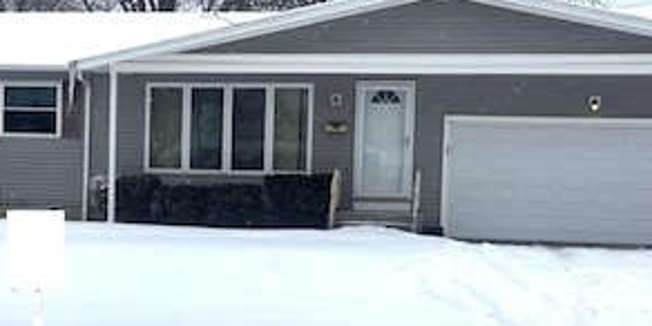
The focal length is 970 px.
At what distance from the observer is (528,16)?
14233 mm

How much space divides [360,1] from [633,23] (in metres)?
3.75

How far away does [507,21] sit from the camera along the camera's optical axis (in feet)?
46.8

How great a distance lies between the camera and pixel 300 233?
13990 mm

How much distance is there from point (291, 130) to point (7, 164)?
16.2 ft

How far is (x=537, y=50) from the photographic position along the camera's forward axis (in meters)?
14.2

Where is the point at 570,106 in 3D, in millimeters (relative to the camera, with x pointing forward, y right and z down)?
(14610, 3550, -848)

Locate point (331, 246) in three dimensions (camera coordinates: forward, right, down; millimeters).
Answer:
(12440, 58, 1052)

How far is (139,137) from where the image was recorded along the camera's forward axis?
1564 cm

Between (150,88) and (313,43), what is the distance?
2945 mm

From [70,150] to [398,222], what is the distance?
220 inches

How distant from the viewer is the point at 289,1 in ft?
80.5

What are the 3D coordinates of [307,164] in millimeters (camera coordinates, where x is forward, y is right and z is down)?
(15456, -310, 14)

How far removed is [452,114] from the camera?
14.9 m

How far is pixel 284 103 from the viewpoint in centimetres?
1553

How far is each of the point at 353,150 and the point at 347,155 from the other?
0.41 ft

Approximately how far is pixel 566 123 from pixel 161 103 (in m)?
6.27

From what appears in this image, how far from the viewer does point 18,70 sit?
15691mm
